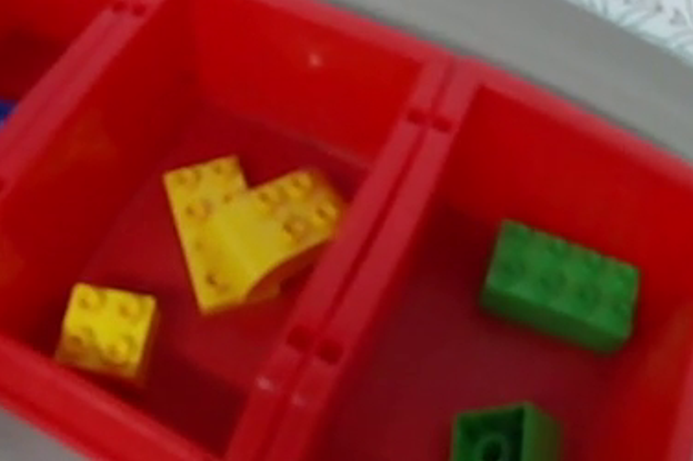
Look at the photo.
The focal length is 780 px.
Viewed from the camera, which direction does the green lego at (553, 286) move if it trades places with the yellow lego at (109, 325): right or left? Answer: left
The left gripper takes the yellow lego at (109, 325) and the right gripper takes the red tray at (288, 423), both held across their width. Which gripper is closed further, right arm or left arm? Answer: left arm
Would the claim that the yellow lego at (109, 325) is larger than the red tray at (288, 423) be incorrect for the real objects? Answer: yes
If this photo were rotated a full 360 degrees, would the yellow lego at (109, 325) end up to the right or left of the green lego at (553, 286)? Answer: left
